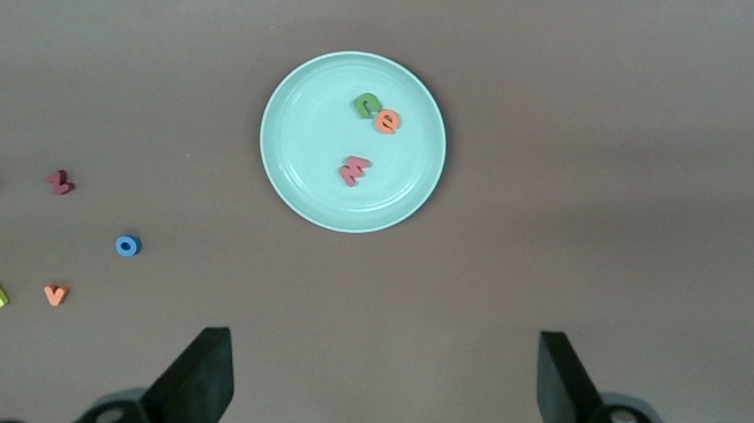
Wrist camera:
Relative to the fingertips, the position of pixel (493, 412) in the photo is lower.
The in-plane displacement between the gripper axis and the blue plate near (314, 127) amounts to 0.105 meters to the left and 0.040 meters up.
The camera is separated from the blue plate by 0.575 meters.
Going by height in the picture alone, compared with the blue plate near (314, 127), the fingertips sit lower.
